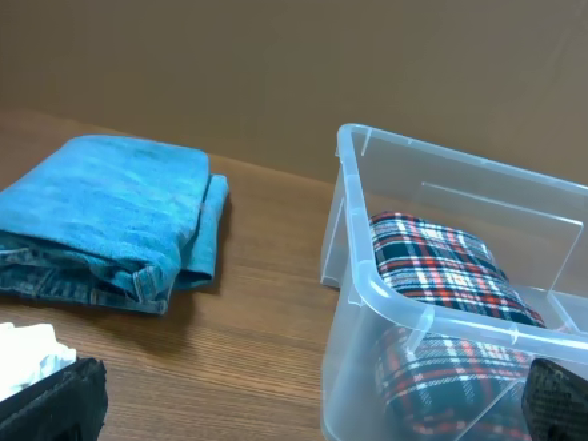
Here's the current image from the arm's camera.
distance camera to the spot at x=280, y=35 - 53.5 cm
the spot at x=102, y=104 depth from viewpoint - 60.1 cm
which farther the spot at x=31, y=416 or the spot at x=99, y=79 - The spot at x=99, y=79
